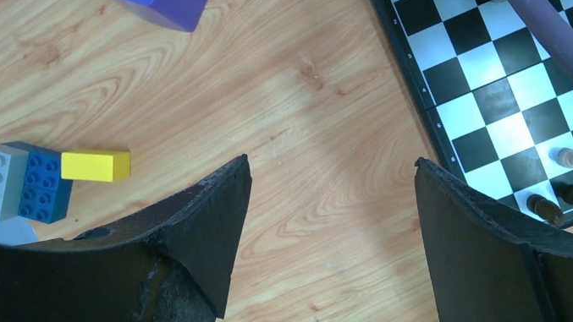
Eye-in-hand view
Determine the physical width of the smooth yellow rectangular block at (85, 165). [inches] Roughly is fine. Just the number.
1
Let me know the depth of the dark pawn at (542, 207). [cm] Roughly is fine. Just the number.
30
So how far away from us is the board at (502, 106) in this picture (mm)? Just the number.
310
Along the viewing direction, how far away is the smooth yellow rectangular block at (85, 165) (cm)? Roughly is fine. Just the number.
33
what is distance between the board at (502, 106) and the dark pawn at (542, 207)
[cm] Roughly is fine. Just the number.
9
